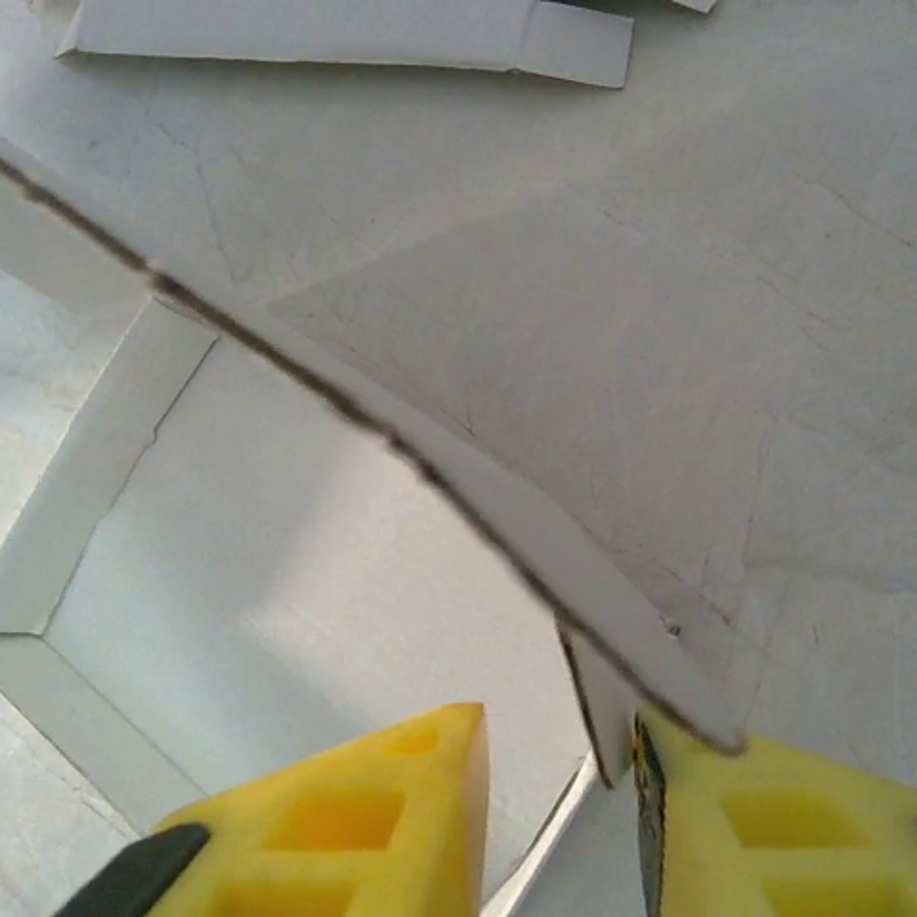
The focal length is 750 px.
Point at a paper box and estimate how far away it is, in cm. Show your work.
Position in the image: (256, 564)
Edges: (100, 790), (370, 382)
Size in the image = sqrt((370 - 100)^2 + (790 - 382)^2) = 489 px
True size ≈ 16.0 cm
Depth = focal length * true size / size in the image = 750 * 16.0 / 489 = 24.5 cm
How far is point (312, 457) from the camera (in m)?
0.248
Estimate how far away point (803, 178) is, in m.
0.218
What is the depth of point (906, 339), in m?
0.203
